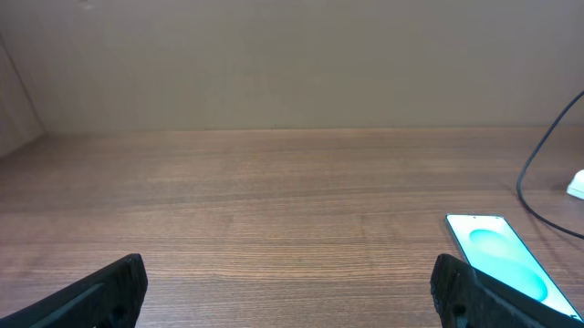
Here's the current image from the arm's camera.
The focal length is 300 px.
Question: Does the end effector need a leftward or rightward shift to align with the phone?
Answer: right

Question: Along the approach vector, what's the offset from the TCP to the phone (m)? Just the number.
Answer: 0.17

